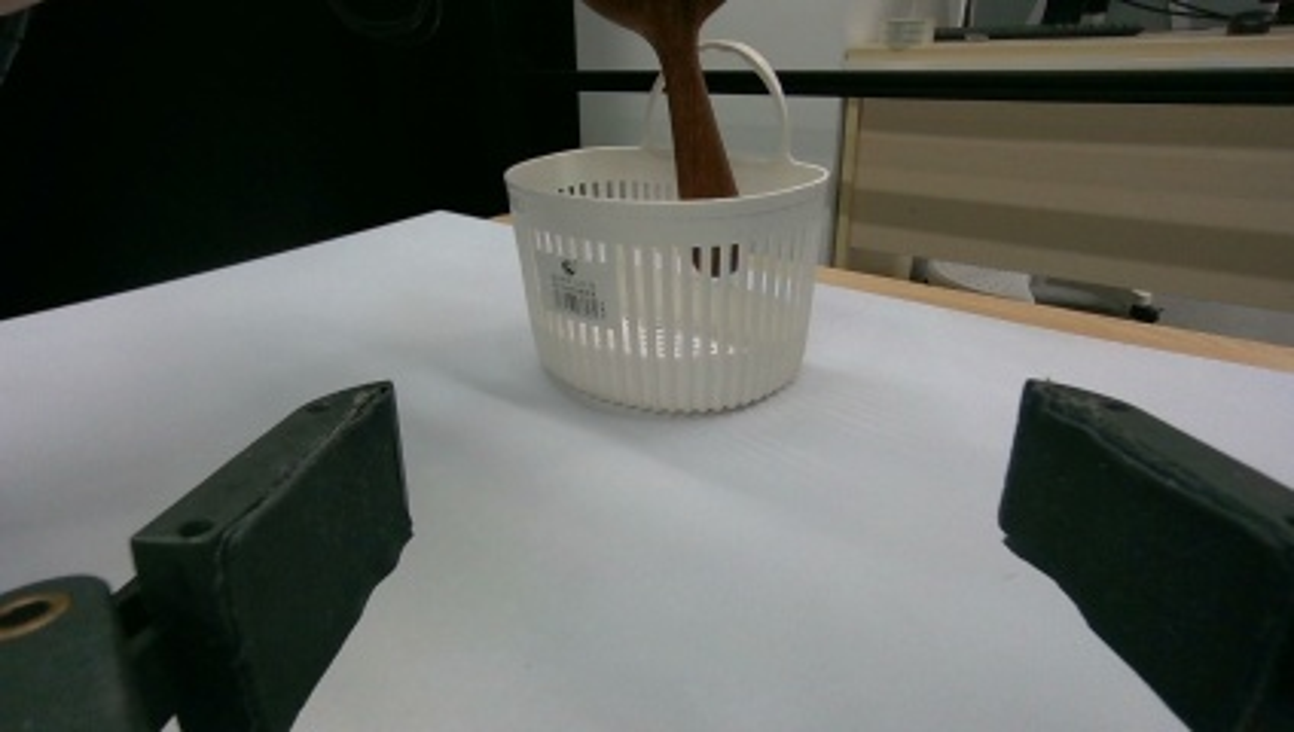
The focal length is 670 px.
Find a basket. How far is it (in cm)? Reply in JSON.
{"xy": [666, 279], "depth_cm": 27.4}
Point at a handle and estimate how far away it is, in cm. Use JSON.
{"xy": [733, 47], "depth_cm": 32.6}
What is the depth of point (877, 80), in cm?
106.9
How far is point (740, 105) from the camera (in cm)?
151.9
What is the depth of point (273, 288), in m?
0.500
